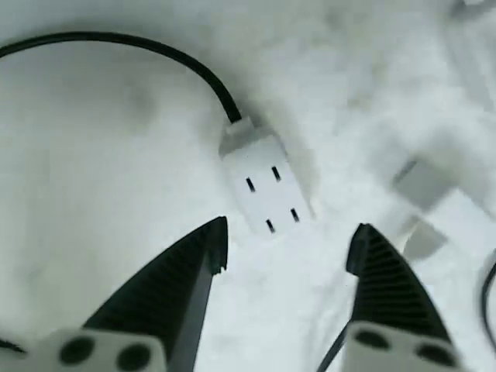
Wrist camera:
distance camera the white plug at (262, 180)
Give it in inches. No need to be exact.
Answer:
6 in.
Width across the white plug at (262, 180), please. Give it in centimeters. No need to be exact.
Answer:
3 cm.
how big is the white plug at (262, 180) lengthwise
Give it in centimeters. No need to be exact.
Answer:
6 cm.
